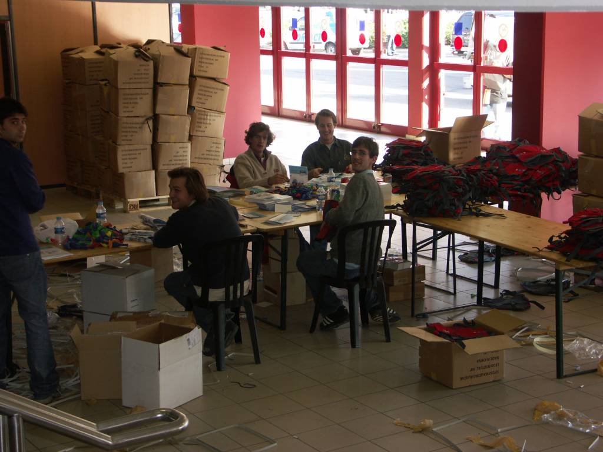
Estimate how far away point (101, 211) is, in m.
8.301
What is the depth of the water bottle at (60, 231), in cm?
784.5
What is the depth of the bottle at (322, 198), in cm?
891.5
